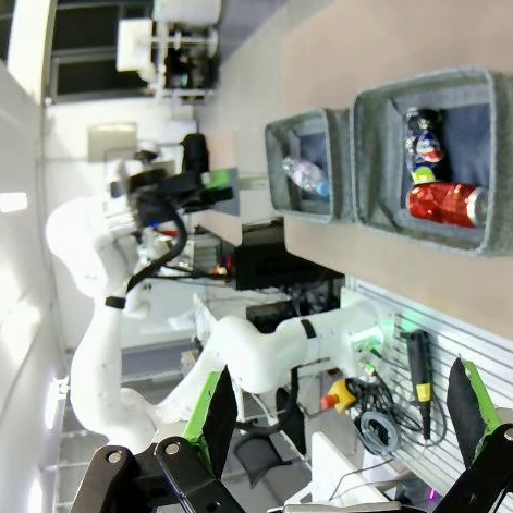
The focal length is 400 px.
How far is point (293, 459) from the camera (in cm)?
271.9
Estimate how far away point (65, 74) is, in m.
4.784
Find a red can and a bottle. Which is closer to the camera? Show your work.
Red can: pixel (454, 204), depth ≈ 48.5 cm
Bottle: pixel (304, 173), depth ≈ 86.8 cm
Depths: 48.5 < 86.8
Closer to the camera: red can
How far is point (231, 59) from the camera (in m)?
4.199
